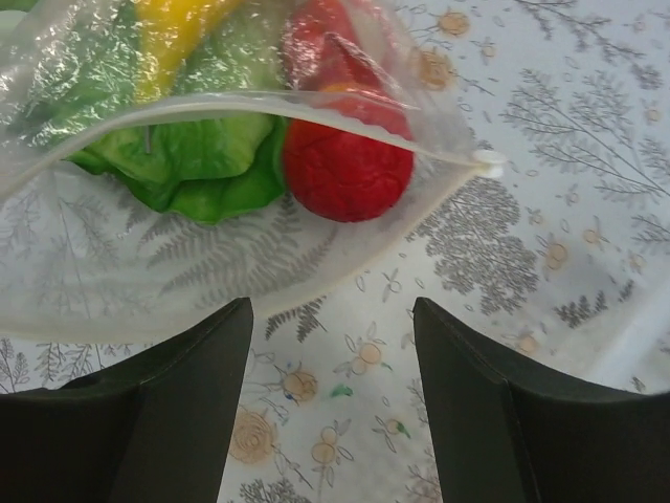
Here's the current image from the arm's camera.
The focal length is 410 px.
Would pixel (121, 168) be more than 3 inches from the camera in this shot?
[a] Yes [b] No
[a] Yes
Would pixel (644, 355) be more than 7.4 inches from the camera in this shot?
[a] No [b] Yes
[b] Yes
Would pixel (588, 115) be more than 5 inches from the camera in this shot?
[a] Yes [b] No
[a] Yes
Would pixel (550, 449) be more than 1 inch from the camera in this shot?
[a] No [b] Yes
[b] Yes
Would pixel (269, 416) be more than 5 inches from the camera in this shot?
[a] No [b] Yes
[b] Yes
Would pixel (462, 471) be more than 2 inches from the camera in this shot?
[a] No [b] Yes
[b] Yes
